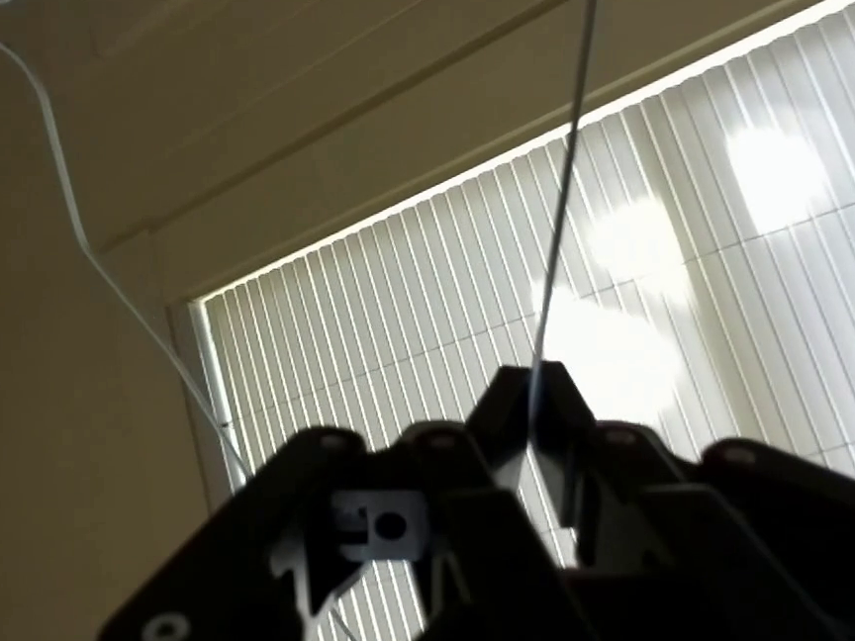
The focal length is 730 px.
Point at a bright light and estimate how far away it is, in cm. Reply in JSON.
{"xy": [780, 170], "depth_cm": 70.3}
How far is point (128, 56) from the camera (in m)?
1.164
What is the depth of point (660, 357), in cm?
74.4
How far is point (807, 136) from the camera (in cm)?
69.4
